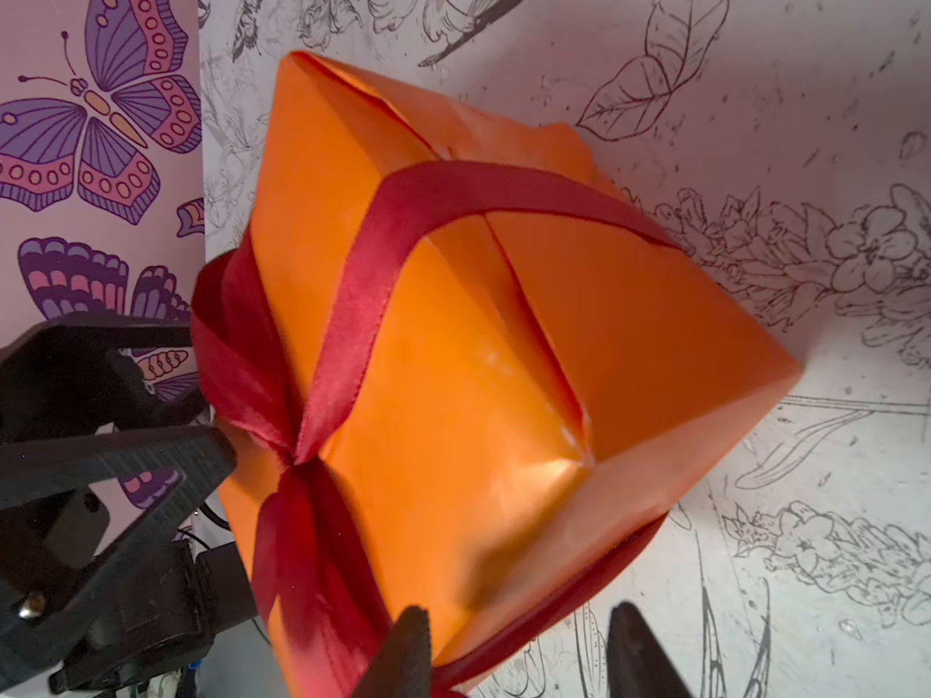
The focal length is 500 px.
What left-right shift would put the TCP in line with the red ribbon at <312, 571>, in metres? Roughly 0.052 metres left for the red ribbon at <312, 571>.
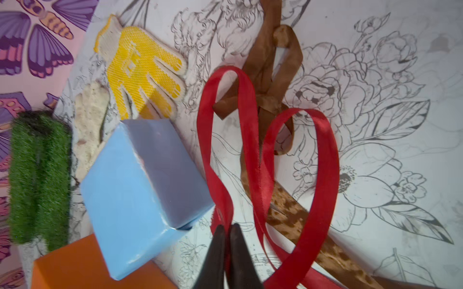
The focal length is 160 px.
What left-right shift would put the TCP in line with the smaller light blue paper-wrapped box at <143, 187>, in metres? Roughly 0.087 metres left for the smaller light blue paper-wrapped box at <143, 187>.
